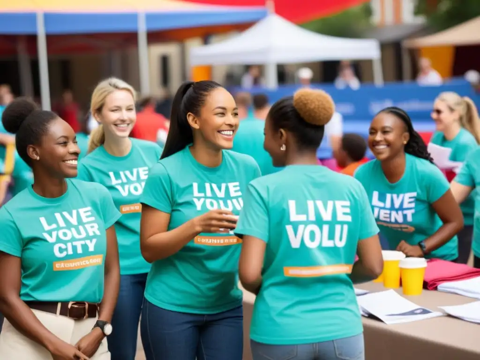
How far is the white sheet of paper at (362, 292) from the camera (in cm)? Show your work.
Opposite edges: (354, 289), (369, 292)
Real size ≈ 7.5 cm
Apparent size = √((369 − 354)² + (292 − 289)²) = 15 px
Focal length ≈ 770 px
Distance from the camera = focal length × real size ÷ apparent size = 770 × 7.5 ÷ 15 = 385.0 cm
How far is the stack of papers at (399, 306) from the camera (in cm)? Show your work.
Opposite edges: (356, 297), (443, 314)
Real size ≈ 39.5 cm
Apparent size = √((443 − 356)² + (314 − 297)²) = 89 px
Distance from the camera = focal length × real size ÷ apparent size = 770 × 39.5 ÷ 89 = 341.7 cm
